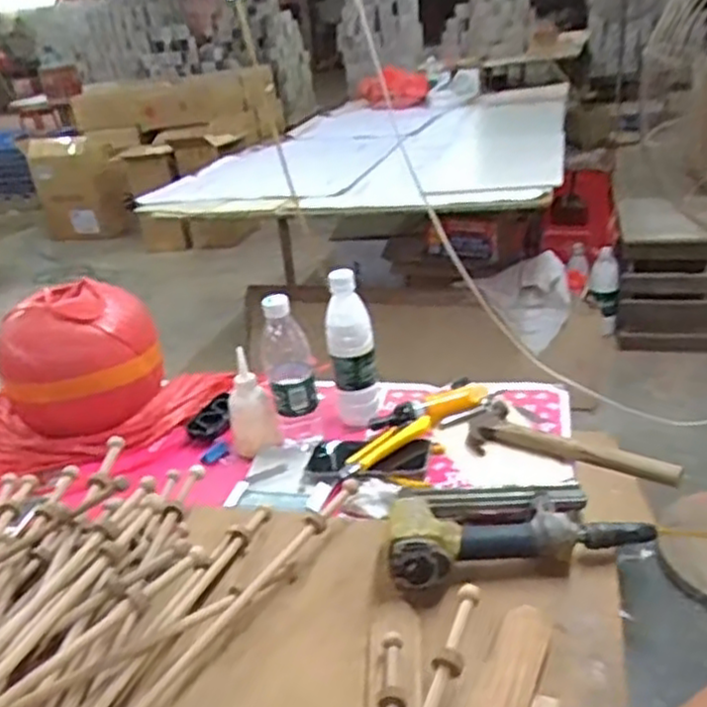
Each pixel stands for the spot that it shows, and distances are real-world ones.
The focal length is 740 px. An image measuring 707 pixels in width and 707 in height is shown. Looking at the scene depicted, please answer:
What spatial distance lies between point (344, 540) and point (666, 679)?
2.765 feet

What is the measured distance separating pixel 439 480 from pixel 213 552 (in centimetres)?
28.8

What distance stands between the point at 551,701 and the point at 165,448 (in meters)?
0.597

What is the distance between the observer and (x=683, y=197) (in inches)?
68.55

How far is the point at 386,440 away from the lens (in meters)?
0.942

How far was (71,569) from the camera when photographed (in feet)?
2.138

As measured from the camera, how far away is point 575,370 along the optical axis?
2147mm

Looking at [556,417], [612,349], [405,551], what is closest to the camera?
[405,551]

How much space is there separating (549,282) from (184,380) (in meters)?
1.133

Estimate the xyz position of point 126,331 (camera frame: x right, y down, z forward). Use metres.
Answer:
(-0.305, -0.030, 0.999)

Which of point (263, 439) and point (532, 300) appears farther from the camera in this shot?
point (532, 300)

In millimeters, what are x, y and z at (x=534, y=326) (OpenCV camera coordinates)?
(494, -75, 2033)

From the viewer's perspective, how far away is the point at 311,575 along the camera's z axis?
2.547ft

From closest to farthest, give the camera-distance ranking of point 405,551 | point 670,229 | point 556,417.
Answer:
point 405,551 → point 556,417 → point 670,229

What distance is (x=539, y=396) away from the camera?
103.2cm

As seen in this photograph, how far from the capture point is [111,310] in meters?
1.018

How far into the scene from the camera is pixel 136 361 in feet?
3.358

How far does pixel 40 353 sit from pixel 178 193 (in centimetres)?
118.7

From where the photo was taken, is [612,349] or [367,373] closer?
[367,373]

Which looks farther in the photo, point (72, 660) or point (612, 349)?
point (612, 349)

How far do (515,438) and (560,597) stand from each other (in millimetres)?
251

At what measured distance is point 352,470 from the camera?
0.912 m

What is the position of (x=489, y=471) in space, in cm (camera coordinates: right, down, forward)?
(16.7, 14.5, 91.0)
